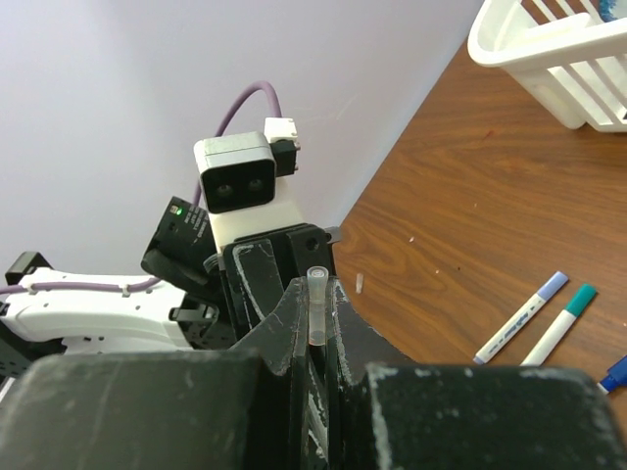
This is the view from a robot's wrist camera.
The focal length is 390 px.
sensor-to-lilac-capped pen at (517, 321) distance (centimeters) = 38.0
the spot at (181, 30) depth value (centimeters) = 62.4
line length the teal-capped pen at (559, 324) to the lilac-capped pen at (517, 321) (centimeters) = 4.1
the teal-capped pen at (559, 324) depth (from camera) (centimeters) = 34.5
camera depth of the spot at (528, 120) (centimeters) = 51.4
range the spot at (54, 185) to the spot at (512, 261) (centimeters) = 68.9
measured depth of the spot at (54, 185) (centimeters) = 62.4
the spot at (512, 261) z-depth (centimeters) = 42.8
